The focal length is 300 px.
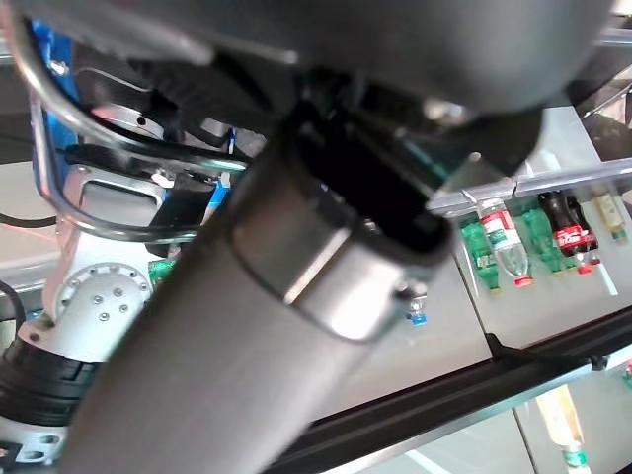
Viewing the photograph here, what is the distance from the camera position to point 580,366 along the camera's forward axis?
59.6 cm

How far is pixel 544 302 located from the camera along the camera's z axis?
903 millimetres

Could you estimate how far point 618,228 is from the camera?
3.175ft

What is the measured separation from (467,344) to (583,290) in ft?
1.50

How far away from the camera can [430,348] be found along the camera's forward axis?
0.81 meters

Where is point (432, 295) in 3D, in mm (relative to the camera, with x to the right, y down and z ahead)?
(329, 125, 854)

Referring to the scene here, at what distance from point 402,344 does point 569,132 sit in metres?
1.04

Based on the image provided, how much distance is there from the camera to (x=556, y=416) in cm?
60.0

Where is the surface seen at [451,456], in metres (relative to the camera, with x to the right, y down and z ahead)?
(0.341, 0.517, 0.752)

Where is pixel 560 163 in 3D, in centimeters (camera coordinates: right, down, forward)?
(86.2, -31.6, 104.8)

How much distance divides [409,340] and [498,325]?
28.1 centimetres

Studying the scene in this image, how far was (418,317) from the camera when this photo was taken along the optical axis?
60.0 cm

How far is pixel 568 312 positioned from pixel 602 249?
0.29 metres

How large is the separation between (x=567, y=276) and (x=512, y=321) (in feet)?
0.88

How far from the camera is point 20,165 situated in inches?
26.65

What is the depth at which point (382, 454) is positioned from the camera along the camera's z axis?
1.657 ft

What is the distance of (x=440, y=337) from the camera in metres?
0.82

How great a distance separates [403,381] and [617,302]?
792 mm
